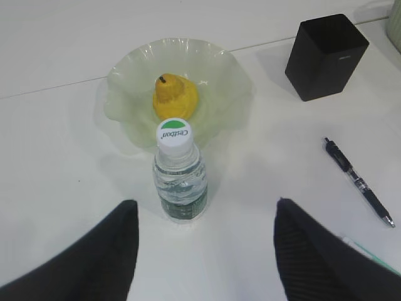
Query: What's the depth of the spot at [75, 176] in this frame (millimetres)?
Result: About 441 mm
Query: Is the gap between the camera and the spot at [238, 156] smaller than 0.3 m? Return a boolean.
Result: False
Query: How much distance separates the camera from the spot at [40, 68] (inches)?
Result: About 21.9 in
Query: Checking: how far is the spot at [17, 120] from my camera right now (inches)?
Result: About 19.5 in
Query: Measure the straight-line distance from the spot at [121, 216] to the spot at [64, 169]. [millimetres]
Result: About 386 mm
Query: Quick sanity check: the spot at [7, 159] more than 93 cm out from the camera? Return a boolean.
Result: False
